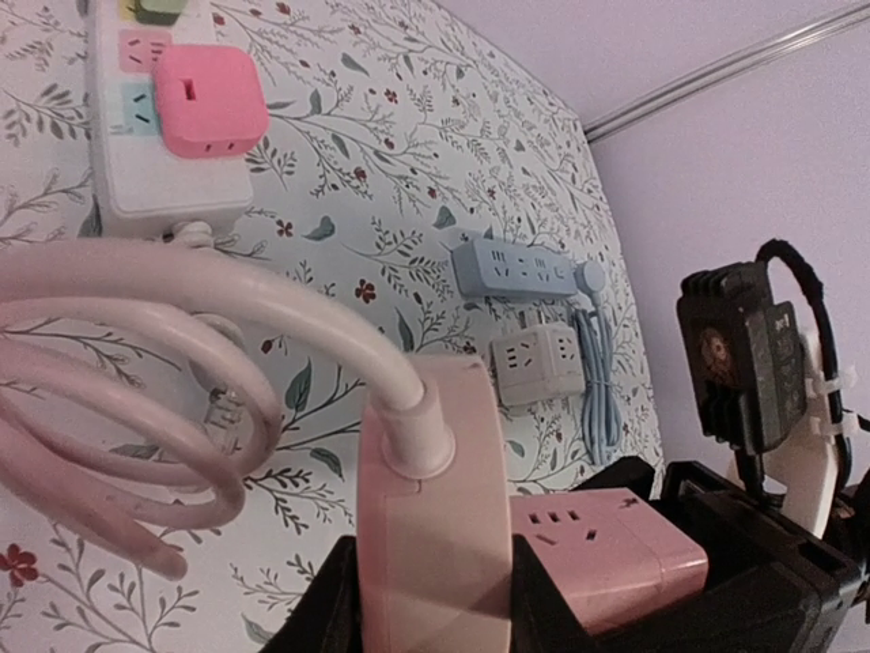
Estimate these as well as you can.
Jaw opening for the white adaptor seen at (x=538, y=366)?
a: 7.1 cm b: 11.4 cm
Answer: a: 7.1 cm
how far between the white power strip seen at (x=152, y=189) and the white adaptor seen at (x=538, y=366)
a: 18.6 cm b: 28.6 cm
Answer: b: 28.6 cm
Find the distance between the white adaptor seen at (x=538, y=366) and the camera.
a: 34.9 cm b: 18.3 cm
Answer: a: 34.9 cm
